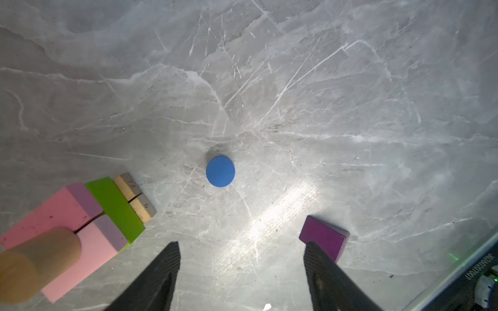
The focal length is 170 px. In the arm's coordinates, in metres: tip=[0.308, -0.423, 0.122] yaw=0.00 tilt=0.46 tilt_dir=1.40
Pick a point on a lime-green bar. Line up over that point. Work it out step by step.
Lime-green bar: at (102, 188)
Going straight down, the gripper lands at: (233, 199)
Offset right in the picture ≈ -0.117 m
Offset up in the picture ≈ 0.021 m
Picture right, in the arm's axes = (cos(yaw), sin(yaw)) = (cos(0.00), sin(0.00)) = (1.000, 0.000)
Picture up, in the arm's axes = (-sin(yaw), cos(yaw)) = (0.000, 1.000)
Move = offset right · picture right + offset up · picture up = -0.117 · (1.000, 0.000) + 0.021 · (0.000, 1.000) = (-0.117, 0.021) m
New position = tip + move = (0.308, -0.423) + (-0.117, 0.021) = (0.191, -0.402) m
Length of the move = √((-0.117)² + 0.021²) = 0.119 m
Lined up before the move (within 0.02 m)? 0.119 ≥ 0.02, so no
